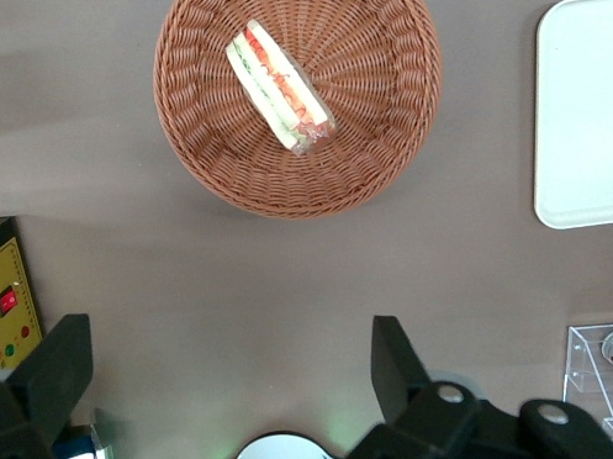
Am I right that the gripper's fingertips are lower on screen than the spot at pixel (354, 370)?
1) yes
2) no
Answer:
2
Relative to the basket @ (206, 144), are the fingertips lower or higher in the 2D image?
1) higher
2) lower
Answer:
2
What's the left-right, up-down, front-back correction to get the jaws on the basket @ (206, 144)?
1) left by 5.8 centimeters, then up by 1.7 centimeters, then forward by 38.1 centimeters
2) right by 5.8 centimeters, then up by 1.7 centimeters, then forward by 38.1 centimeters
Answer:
1
